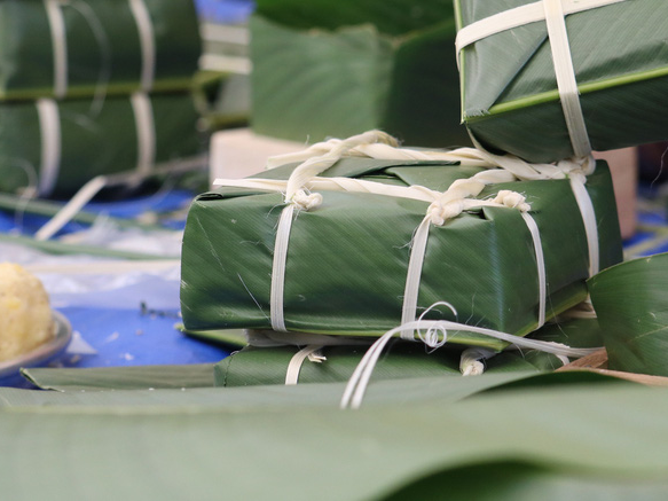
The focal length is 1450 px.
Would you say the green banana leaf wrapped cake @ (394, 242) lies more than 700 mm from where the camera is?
no
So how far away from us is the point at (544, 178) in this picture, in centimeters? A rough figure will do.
Estimated at 56 cm.
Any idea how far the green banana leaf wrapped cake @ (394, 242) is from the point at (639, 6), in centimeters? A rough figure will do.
Estimated: 12 cm.
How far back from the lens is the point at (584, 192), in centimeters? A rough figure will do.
The depth is 56 cm.
